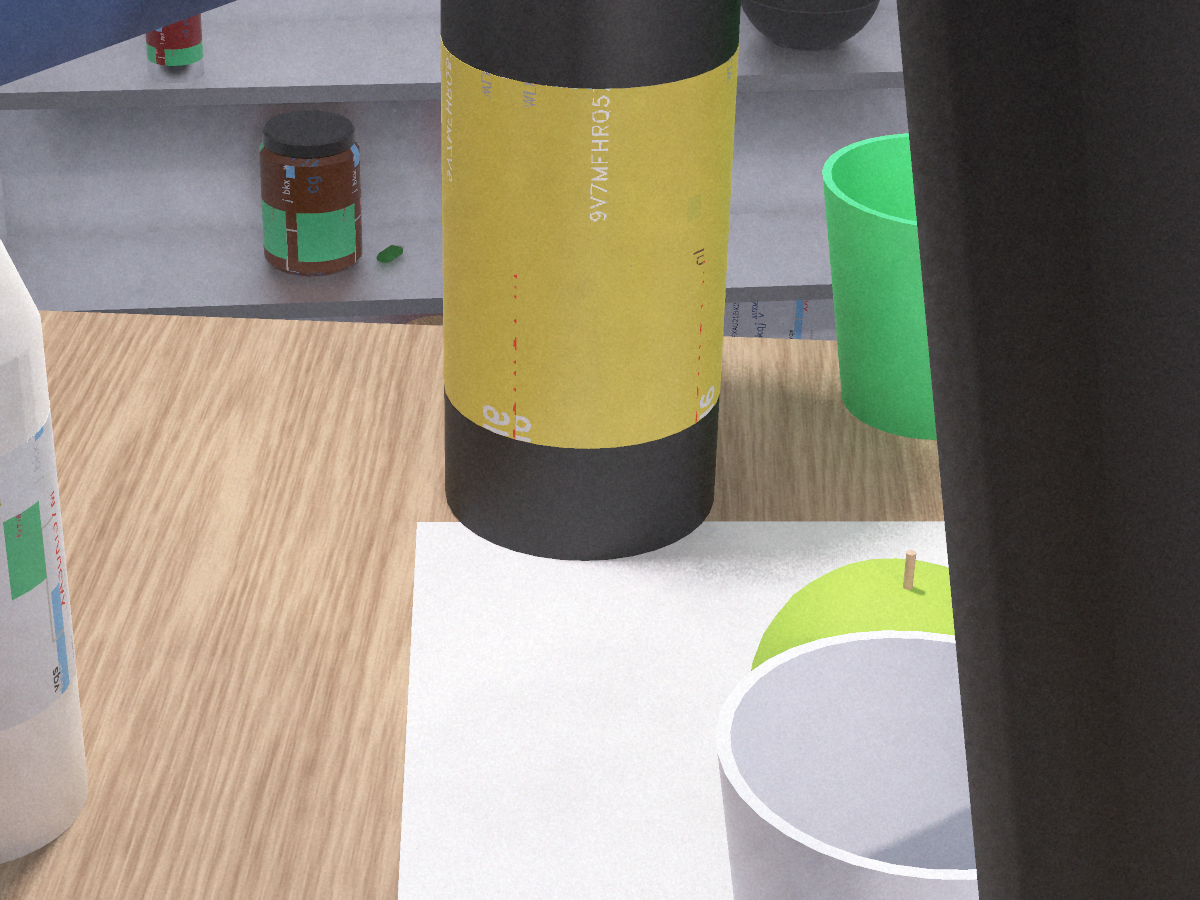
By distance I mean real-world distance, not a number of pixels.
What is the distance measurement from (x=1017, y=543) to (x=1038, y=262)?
3.3cm

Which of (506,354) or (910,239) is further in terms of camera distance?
(910,239)

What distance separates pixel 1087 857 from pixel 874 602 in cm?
33.4

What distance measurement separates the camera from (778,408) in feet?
2.724

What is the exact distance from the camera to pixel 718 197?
27.73 inches

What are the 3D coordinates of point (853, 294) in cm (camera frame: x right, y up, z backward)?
(8.5, 5.2, -79.6)

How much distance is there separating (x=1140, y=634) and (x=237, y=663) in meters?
0.474

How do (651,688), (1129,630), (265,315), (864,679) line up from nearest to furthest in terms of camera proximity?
(1129,630) < (864,679) < (651,688) < (265,315)

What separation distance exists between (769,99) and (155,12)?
1893 mm

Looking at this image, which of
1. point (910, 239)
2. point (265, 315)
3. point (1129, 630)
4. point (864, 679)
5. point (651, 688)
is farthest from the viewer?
point (265, 315)

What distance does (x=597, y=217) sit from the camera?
0.682m

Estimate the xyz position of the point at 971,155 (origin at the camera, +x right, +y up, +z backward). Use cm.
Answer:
(3.7, 2.9, -23.7)

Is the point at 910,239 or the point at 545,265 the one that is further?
the point at 910,239

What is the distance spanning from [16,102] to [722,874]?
1479 mm

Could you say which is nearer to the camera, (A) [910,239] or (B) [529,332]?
(B) [529,332]

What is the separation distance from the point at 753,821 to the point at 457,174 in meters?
0.279

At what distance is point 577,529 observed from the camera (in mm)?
733

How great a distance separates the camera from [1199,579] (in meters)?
0.236

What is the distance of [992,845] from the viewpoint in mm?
280

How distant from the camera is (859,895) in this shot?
1.536ft

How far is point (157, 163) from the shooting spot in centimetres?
215.2

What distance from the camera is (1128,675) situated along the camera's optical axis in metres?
0.244

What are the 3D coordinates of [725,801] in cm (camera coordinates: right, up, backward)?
(2.6, -7.4, -49.6)
